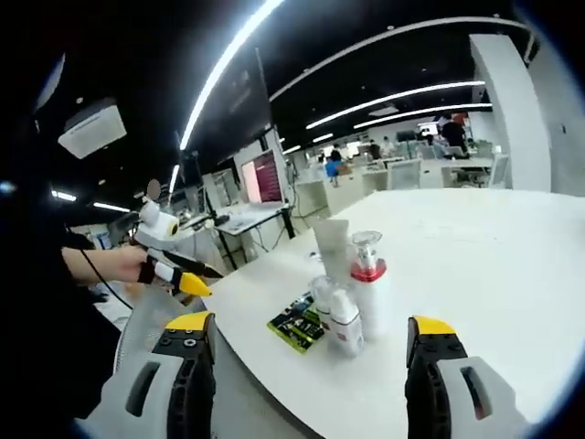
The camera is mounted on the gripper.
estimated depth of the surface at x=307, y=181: 3.5 m
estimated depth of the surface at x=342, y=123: 4.9 m
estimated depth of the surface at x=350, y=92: 3.6 m
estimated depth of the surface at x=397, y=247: 0.5 m
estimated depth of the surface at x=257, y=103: 0.6 m
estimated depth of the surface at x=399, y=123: 4.4 m
